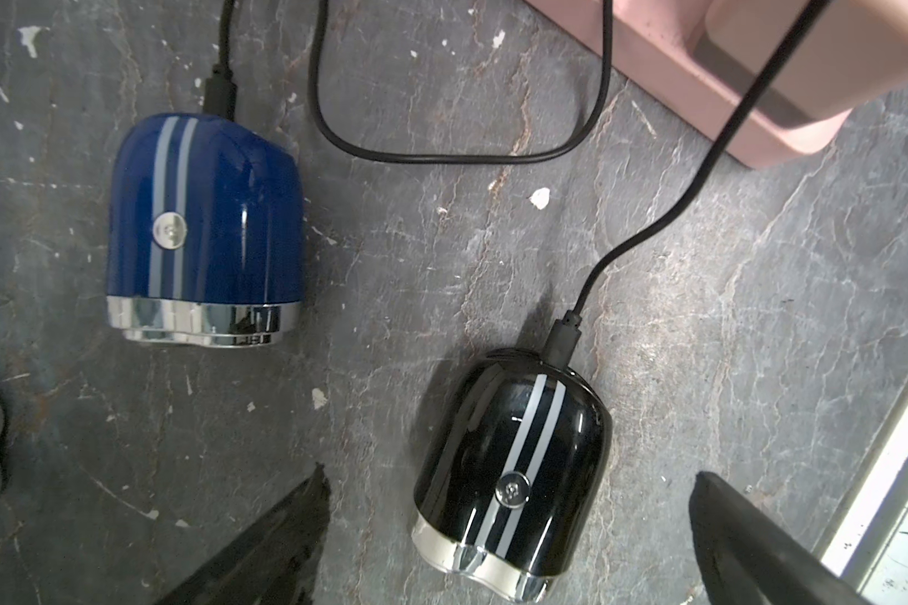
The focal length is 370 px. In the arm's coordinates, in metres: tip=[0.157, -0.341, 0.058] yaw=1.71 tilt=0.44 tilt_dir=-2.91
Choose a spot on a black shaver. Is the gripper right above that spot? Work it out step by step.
Black shaver: pixel (511, 483)
Spot straight below the gripper: (511, 470)
Gap right in the image ≈ 0.001 m
Gap up in the image ≈ -0.003 m
Image right, in the arm's axes = (cos(yaw), sin(yaw)) = (cos(1.71), sin(1.71)) = (-0.139, 0.990)
Image up, in the arm's axes = (-sin(yaw), cos(yaw)) = (-0.990, -0.139)
Move = gap right * image right + gap up * image up = 0.001 * (-0.139, 0.990) + (-0.003) * (-0.990, -0.139) = (0.003, 0.001) m
New position = tip + move = (0.157, -0.341) + (0.003, 0.001) = (0.160, -0.340) m
Length of the move = sqrt(0.003^2 + 0.001^2) = 0.003 m
Lined up (within 0.02 m)? 0.003 < 0.02, so yes
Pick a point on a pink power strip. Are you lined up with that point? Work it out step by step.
Pink power strip: pixel (698, 81)
Spot straight below the gripper: (511, 470)
Gap right in the image ≈ 0.055 m
Gap up in the image ≈ 0.107 m
Image right, in the arm's axes = (cos(yaw), sin(yaw)) = (cos(1.71), sin(1.71)) = (-0.139, 0.990)
Image up, in the arm's axes = (-sin(yaw), cos(yaw)) = (-0.990, -0.139)
Move = gap right * image right + gap up * image up = 0.055 * (-0.139, 0.990) + 0.107 * (-0.990, -0.139) = (-0.114, 0.040) m
New position = tip + move = (0.157, -0.341) + (-0.114, 0.040) = (0.043, -0.301) m
Length of the move = sqrt((-0.114)^2 + 0.040^2) = 0.121 m
Lined up (within 0.02 m)? 0.121 >= 0.02, so no
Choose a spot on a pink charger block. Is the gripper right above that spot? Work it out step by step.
Pink charger block: pixel (842, 23)
Spot straight below the gripper: (511, 470)
Gap right in the image ≈ 0.065 m
Gap up in the image ≈ 0.099 m
Image right, in the arm's axes = (cos(yaw), sin(yaw)) = (cos(1.71), sin(1.71)) = (-0.139, 0.990)
Image up, in the arm's axes = (-sin(yaw), cos(yaw)) = (-0.990, -0.139)
Move = gap right * image right + gap up * image up = 0.065 * (-0.139, 0.990) + 0.099 * (-0.990, -0.139) = (-0.107, 0.051) m
New position = tip + move = (0.157, -0.341) + (-0.107, 0.051) = (0.050, -0.290) m
Length of the move = sqrt((-0.107)^2 + 0.051^2) = 0.119 m
Lined up (within 0.02 m)? 0.119 >= 0.02, so no
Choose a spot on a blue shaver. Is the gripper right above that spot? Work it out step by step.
Blue shaver: pixel (203, 226)
Spot straight below the gripper: (511, 470)
Gap right in the image ≈ -0.090 m
Gap up in the image ≈ 0.068 m
Image right, in the arm's axes = (cos(yaw), sin(yaw)) = (cos(1.71), sin(1.71)) = (-0.139, 0.990)
Image up, in the arm's axes = (-sin(yaw), cos(yaw)) = (-0.990, -0.139)
Move = gap right * image right + gap up * image up = -0.090 * (-0.139, 0.990) + 0.068 * (-0.990, -0.139) = (-0.055, -0.099) m
New position = tip + move = (0.157, -0.341) + (-0.055, -0.099) = (0.102, -0.440) m
Length of the move = sqrt((-0.055)^2 + (-0.099)^2) = 0.113 m
Lined up (within 0.02 m)? 0.113 >= 0.02, so no
